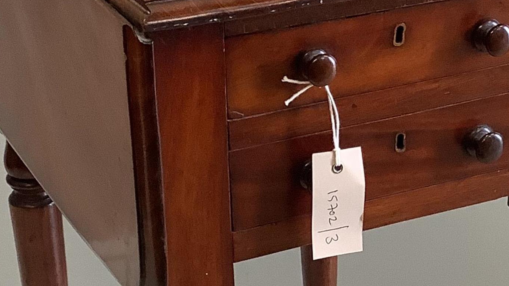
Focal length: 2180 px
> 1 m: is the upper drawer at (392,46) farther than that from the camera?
Yes
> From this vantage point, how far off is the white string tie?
1.70 m
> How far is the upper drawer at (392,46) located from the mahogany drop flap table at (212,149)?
0.17 m
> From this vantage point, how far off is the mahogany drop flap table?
1.65 m
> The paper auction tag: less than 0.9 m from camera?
No
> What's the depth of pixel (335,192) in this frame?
1.72 m
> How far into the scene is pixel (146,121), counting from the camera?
1.62 m
